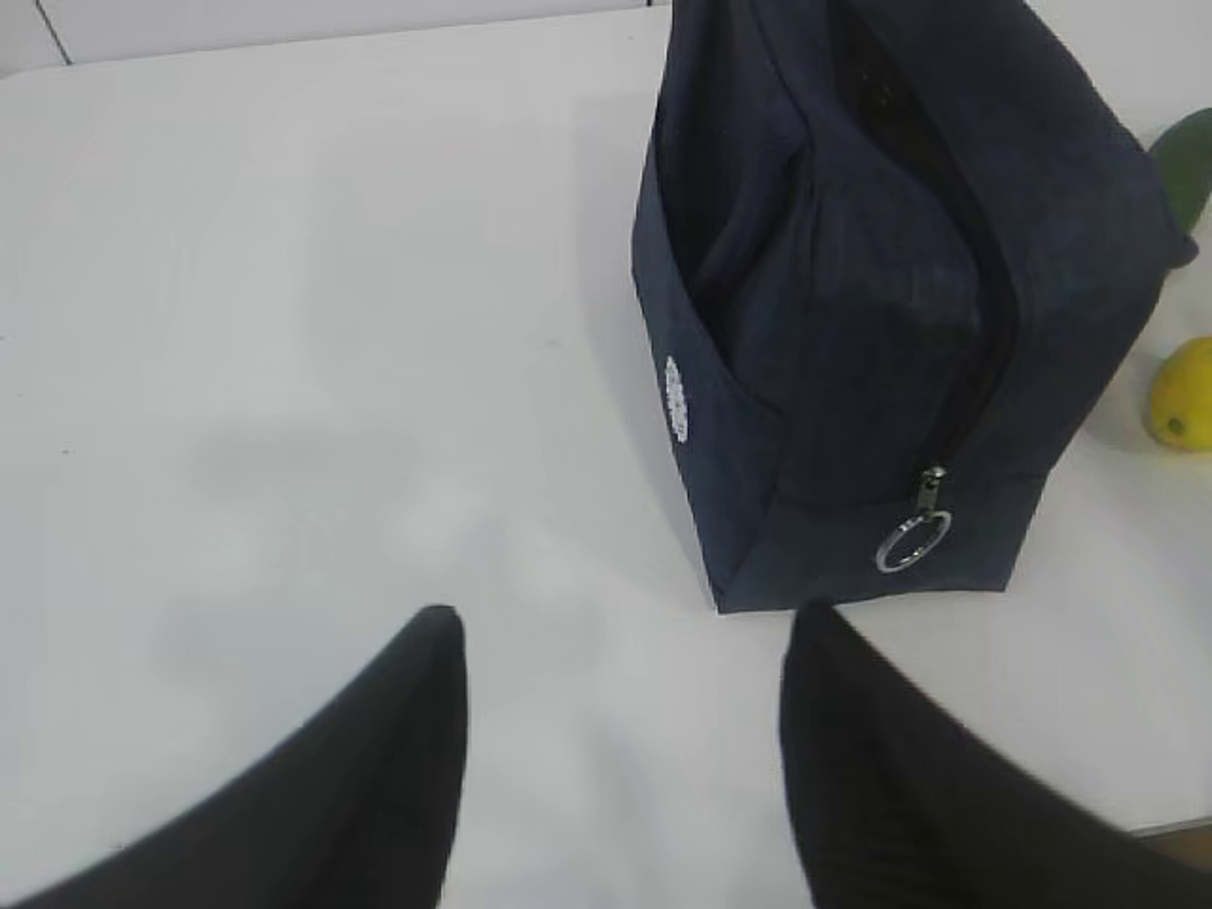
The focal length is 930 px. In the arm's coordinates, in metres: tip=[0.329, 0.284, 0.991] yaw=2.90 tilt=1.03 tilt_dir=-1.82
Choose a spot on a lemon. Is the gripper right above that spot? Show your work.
Lemon: pixel (1182, 392)
Going straight down, the gripper lands: below the picture
Error right in the picture ≈ 0.242 m
Error up in the picture ≈ 0.207 m
Picture right, in the arm's axes = (cos(yaw), sin(yaw)) = (cos(2.90), sin(2.90)) = (-0.971, 0.239)
Picture up, in the arm's axes = (-sin(yaw), cos(yaw)) = (-0.239, -0.971)
Move = error right × picture right + error up × picture up = 0.242 × (-0.971, 0.239) + 0.207 × (-0.239, -0.971) = (-0.284, -0.143) m
New position = tip + move = (0.329, 0.284) + (-0.284, -0.143) = (0.045, 0.141) m
Length of the move = √((-0.284)² + (-0.143)²) = 0.318 m
Lined up (within 0.02 m)? 0.318 ≥ 0.02, so no
